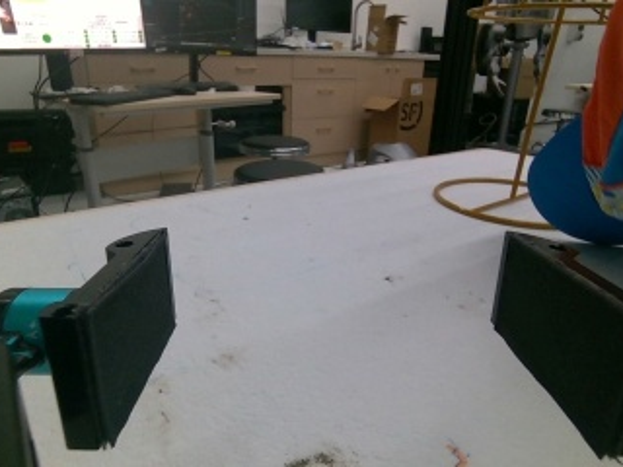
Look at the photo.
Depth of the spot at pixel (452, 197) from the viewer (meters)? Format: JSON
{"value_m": 0.486}
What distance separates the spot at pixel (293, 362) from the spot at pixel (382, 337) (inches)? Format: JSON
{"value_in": 2.1}
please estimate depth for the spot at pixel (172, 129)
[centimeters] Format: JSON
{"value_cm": 162.4}
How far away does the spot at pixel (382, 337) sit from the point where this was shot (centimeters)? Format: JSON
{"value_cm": 22.8}
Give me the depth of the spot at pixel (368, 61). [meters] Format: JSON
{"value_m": 2.541}
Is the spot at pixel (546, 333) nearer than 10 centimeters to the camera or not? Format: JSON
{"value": true}
